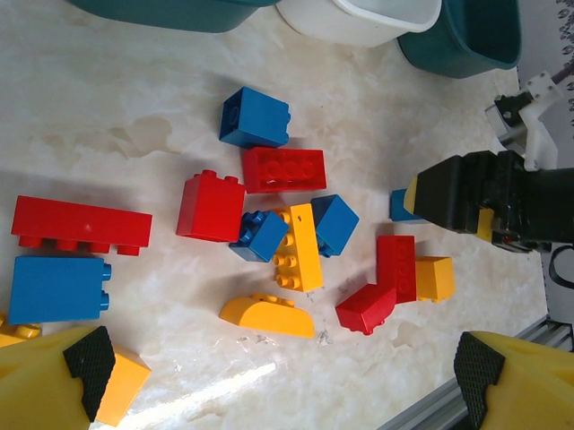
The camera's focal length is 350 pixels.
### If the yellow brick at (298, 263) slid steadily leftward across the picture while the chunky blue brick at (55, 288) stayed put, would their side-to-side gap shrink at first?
Yes

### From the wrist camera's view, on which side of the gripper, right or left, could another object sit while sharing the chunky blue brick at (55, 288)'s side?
Left

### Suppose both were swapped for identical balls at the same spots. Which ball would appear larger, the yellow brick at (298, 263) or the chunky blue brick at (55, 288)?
The chunky blue brick

